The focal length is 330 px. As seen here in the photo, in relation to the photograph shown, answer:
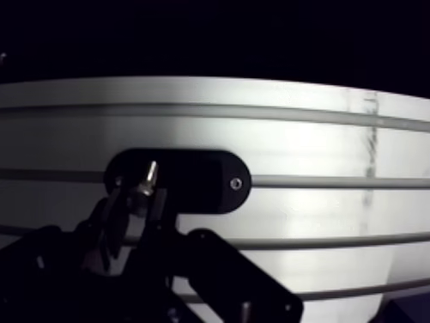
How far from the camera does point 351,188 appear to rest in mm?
246

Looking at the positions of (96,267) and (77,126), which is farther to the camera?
(77,126)

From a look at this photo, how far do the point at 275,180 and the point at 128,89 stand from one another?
12.6 cm

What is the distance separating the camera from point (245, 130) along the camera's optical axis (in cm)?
23.4

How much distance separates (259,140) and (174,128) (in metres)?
0.061

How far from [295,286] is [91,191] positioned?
18.1cm

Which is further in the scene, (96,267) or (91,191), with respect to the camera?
(91,191)

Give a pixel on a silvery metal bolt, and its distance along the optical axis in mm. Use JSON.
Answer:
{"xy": [147, 179], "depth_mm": 188}

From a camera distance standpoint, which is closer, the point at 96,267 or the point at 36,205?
the point at 96,267

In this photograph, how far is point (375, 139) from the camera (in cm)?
23.9

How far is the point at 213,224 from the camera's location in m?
0.243

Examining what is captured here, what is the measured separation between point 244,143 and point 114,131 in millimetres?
94

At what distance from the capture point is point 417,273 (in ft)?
0.851

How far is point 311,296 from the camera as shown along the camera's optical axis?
0.858 ft

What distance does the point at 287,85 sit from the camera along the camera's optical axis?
0.231 metres

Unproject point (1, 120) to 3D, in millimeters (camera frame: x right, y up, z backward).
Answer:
(-171, 35, -224)

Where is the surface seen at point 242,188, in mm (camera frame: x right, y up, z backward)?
(19, -19, -229)

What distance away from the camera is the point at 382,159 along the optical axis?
0.794 feet
